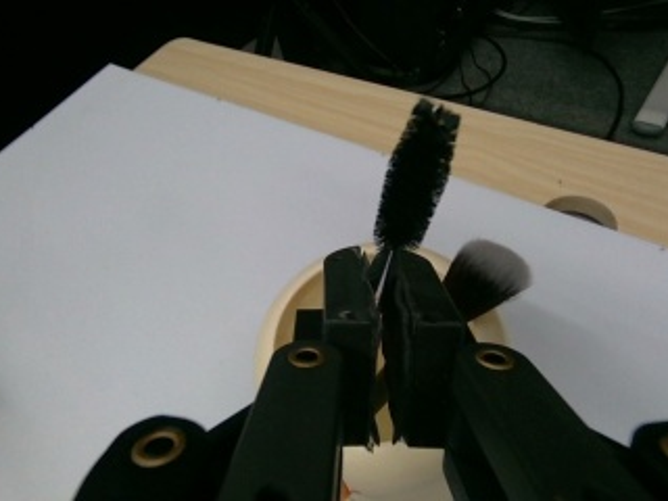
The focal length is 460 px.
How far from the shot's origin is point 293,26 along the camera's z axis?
132.1 cm

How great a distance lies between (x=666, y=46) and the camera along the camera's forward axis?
1.271 m

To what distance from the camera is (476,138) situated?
0.380 m

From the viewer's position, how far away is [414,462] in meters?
0.153

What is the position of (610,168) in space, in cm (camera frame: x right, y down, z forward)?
(20.4, -6.1, 33.6)

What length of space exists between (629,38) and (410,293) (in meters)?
1.621

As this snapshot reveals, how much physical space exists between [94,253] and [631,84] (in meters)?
1.387

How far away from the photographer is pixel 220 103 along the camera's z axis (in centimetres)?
45.5

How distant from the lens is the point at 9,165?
0.478 m

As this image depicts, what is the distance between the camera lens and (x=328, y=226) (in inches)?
13.15

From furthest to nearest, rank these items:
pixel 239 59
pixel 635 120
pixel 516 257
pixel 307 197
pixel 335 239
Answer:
pixel 635 120
pixel 239 59
pixel 307 197
pixel 335 239
pixel 516 257

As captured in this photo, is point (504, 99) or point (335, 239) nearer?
point (335, 239)

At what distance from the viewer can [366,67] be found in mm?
1399

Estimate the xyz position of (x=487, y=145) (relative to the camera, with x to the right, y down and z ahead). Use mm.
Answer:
(126, -87, 374)

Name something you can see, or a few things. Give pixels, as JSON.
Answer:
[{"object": "black bristle brush", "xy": [416, 176]}]

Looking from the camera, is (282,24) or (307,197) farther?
(282,24)

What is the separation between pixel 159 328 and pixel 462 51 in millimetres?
1396

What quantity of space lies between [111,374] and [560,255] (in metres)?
0.305
